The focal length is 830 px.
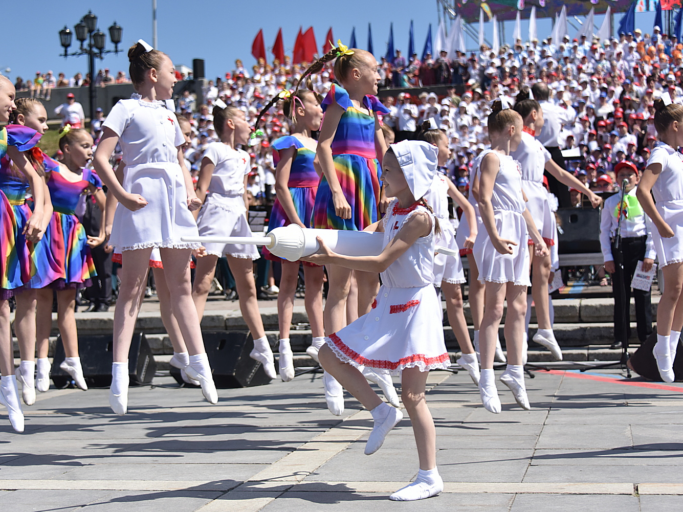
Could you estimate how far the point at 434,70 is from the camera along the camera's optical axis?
25.3 m

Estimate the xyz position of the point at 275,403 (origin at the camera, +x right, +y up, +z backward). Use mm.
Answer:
(-484, -1079, -6085)

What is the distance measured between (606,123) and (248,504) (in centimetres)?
1450

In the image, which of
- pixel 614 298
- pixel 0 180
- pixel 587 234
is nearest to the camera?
pixel 0 180

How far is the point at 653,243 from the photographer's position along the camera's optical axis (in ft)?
19.3

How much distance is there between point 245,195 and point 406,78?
62.7 ft

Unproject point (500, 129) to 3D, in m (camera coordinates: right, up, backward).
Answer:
(1.05, 0.84, -5.51)

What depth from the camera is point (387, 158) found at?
3.58 m

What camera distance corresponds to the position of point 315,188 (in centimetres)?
632

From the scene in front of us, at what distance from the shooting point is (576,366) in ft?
25.6

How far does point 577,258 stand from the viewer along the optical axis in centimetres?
1017

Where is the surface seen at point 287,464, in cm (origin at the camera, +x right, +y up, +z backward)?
(-25, -97, -385)

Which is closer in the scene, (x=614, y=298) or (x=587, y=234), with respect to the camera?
(x=614, y=298)

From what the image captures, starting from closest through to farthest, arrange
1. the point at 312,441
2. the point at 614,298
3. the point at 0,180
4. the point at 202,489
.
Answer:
the point at 202,489, the point at 312,441, the point at 0,180, the point at 614,298

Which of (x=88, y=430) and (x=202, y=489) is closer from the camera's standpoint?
(x=202, y=489)

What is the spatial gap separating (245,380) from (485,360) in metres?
2.60

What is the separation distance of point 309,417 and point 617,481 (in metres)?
2.39

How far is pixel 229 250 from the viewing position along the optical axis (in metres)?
6.58

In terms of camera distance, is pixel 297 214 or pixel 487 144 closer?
pixel 297 214

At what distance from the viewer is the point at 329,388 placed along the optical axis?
4.80 metres

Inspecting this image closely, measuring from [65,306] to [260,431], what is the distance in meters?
2.38

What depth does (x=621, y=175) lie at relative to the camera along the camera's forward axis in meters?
7.97

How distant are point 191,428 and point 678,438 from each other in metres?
2.76
